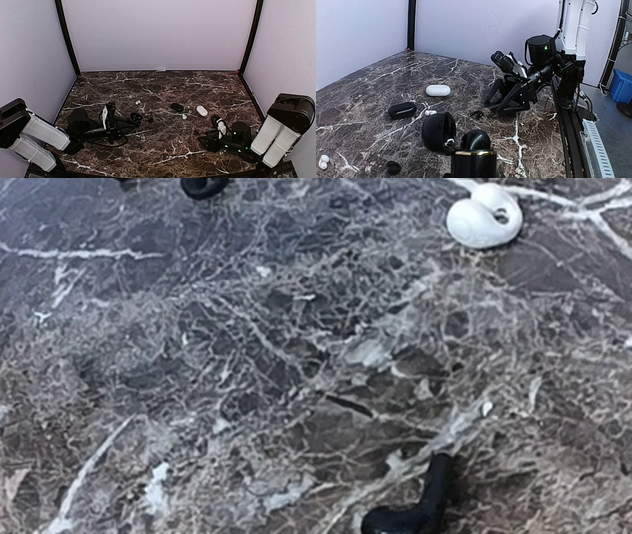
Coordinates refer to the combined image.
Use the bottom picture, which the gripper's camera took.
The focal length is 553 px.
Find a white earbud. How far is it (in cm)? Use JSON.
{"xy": [485, 215], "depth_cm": 17.4}
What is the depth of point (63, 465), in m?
0.180
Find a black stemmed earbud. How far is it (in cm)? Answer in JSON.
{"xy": [410, 525], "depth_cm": 11.6}
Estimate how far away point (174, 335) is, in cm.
20.4
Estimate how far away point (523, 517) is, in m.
0.123
